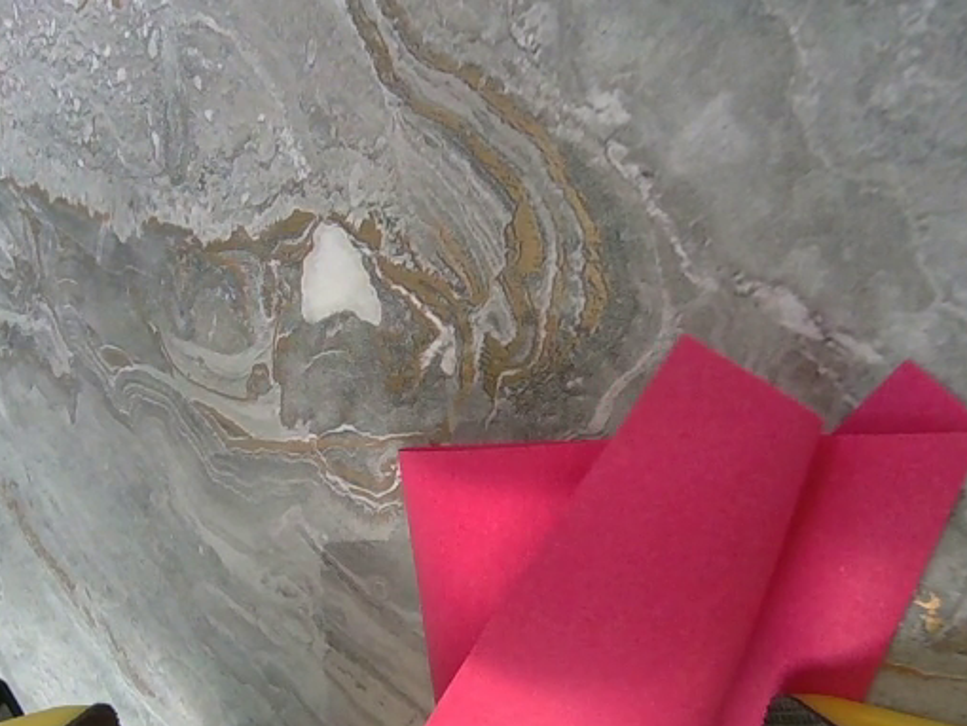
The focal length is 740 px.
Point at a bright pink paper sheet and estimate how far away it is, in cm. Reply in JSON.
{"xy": [630, 588], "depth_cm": 8.6}
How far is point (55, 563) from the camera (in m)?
0.267
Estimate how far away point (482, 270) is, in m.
0.110
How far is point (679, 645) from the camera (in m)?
0.085
